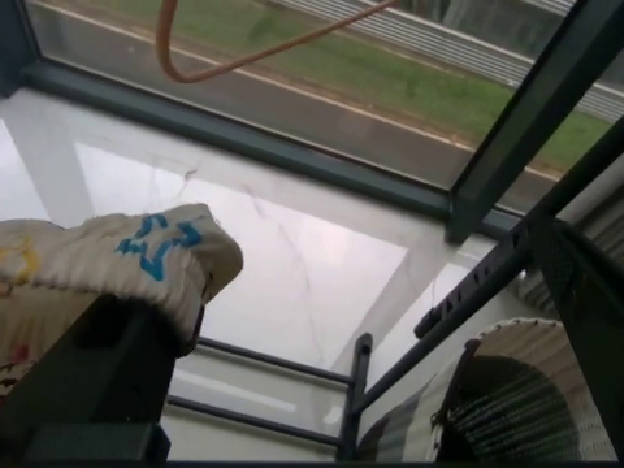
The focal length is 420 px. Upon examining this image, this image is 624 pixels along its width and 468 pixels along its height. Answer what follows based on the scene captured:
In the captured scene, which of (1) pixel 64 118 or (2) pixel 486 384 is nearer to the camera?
(2) pixel 486 384

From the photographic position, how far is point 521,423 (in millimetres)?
848

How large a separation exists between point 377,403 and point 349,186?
641 millimetres

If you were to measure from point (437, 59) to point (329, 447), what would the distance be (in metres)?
0.97

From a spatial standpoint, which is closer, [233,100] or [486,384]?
[486,384]

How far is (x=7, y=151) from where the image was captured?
1142 millimetres

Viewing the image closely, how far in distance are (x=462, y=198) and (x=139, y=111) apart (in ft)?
3.25

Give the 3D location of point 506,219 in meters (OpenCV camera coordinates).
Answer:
(0.610, -0.047, 1.290)

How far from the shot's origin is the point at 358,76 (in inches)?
44.15

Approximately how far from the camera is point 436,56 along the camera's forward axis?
3.422 ft

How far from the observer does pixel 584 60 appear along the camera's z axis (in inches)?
33.39

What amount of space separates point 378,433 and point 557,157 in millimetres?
901

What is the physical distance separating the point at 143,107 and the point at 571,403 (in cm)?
130.0

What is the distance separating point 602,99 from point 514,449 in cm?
86.8

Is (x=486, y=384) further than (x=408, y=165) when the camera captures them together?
No

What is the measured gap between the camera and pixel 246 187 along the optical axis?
125.6 cm

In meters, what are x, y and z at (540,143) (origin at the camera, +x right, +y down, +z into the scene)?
(0.553, -0.219, 0.988)

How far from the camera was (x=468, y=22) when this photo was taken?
3.161 ft

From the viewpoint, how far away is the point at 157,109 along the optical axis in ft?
4.15

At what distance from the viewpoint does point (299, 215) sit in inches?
48.87

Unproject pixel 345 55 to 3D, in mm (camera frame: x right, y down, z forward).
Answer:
(87, -462, 1086)
